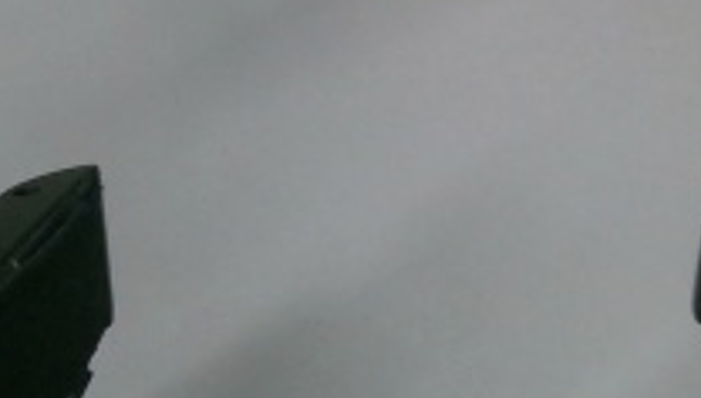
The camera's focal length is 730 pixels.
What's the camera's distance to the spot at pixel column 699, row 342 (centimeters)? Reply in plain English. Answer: The z-distance from the camera to the spot at pixel column 699, row 342 is 14.9 cm.
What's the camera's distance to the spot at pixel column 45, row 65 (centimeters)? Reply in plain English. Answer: The z-distance from the camera to the spot at pixel column 45, row 65 is 17.1 cm.
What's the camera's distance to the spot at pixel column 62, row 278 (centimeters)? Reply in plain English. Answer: The z-distance from the camera to the spot at pixel column 62, row 278 is 8.0 cm.
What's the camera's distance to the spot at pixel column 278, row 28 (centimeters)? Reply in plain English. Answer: The z-distance from the camera to the spot at pixel column 278, row 28 is 18.3 cm.
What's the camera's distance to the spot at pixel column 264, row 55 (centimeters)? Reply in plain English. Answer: The z-distance from the camera to the spot at pixel column 264, row 55 is 17.8 cm.
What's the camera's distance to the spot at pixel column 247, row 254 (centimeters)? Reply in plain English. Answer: The z-distance from the camera to the spot at pixel column 247, row 254 is 15.0 cm.
